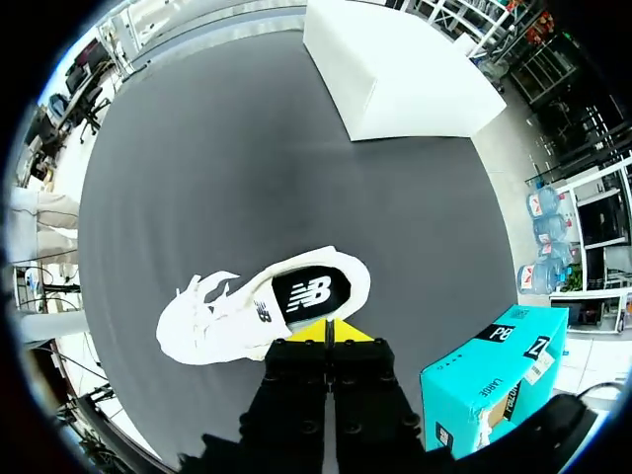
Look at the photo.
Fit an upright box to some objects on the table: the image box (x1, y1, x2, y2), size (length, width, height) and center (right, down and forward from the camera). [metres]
- white sneaker: [156, 246, 370, 365], [0.267, 0.096, 0.100], [-0.086, 0.079, 0.210] m

